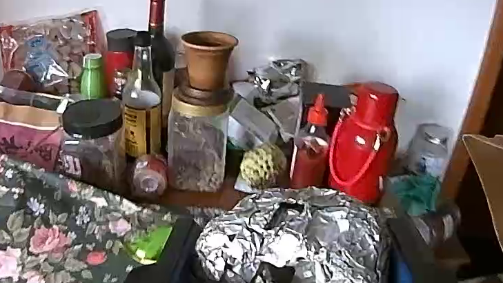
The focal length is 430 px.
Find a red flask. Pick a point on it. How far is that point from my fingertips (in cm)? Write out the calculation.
Where the fingertips would meet: pixel (289, 232), depth ≈ 13.1 cm
Red flask: pixel (365, 136), depth ≈ 63.9 cm
Forward = object depth − fingertip depth = 63.9 − 13.1 = 50.8 cm
Right of the fingertips ≈ 11.4 cm
Down from the fingertips ≈ -1.3 cm
Total distance = √(forward² + right² + down²) = √(50.8² + 11.4² + (-1.3)²) = 52.1 cm
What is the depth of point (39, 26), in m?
0.779
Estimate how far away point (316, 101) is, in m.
0.661
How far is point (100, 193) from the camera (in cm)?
54.2
